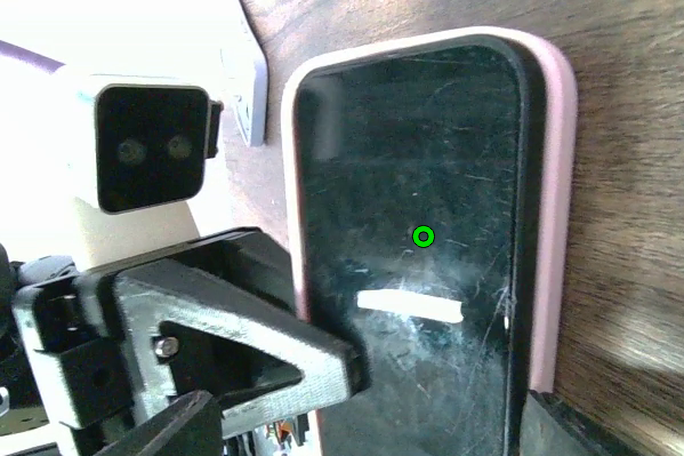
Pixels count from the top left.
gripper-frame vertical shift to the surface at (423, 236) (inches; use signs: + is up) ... 1.4
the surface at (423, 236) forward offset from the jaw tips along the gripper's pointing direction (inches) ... 0.7
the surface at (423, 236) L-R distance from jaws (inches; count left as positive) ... -0.4
